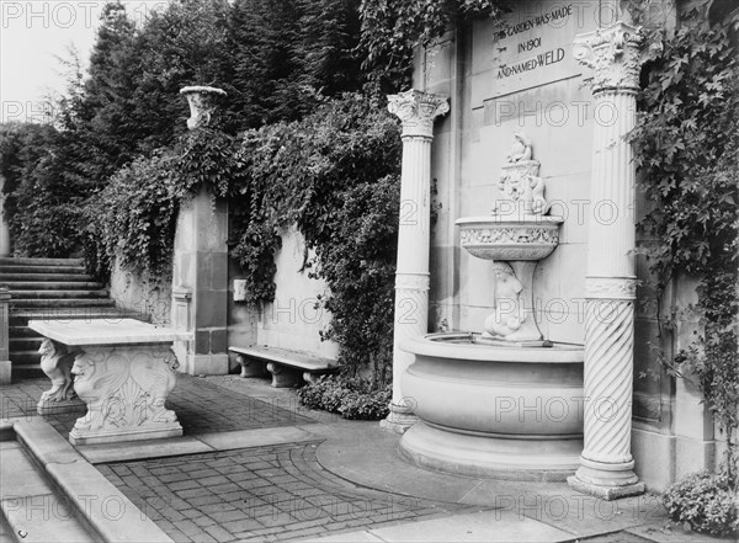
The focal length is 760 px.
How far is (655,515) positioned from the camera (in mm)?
4891

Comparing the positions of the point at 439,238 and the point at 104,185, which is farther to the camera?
the point at 104,185

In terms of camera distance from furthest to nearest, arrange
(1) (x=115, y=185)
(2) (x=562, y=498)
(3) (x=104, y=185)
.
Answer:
(3) (x=104, y=185)
(1) (x=115, y=185)
(2) (x=562, y=498)

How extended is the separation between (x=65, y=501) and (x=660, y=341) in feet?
14.1

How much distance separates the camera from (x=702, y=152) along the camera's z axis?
502 cm

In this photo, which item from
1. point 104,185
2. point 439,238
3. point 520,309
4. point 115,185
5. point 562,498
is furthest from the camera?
point 104,185

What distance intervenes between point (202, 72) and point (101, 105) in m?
4.98

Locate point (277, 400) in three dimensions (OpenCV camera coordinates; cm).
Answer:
(-109, 153, 906)

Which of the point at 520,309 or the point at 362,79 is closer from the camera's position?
the point at 520,309

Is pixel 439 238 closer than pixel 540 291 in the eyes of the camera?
No

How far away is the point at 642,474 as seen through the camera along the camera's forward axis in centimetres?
544

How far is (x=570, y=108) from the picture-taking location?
6406mm

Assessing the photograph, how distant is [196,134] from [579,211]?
6.46 metres

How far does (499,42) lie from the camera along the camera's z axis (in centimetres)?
720

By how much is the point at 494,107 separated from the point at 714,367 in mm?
3364

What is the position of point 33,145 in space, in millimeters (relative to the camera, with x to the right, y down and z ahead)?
(-8433, -3157, 19203)

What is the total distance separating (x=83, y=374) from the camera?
22.1 feet

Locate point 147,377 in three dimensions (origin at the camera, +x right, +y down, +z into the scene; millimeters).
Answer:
(-2040, 972, 7012)

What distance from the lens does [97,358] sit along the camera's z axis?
22.2 feet

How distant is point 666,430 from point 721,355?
0.72 meters

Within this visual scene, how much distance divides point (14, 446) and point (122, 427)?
3.55 feet

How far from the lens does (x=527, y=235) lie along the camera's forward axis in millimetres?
6309

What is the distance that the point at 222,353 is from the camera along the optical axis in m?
11.2
